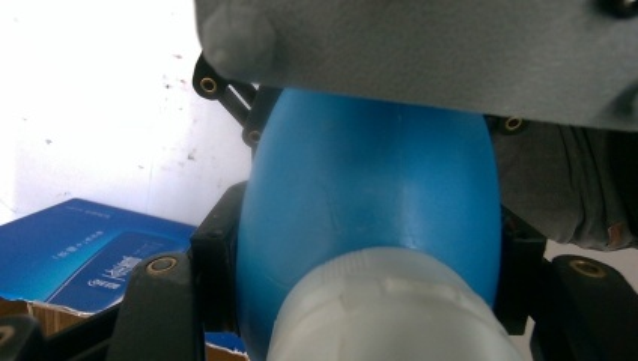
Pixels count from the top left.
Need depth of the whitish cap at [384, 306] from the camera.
~5.1 centimeters.
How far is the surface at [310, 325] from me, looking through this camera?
~5.1 centimeters.
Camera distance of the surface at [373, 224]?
~6.6 centimeters.
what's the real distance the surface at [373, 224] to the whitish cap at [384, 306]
~1.9 centimeters.
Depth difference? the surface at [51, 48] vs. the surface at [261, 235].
~25.6 centimeters.
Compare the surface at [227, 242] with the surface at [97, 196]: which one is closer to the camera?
The surface at [227, 242].
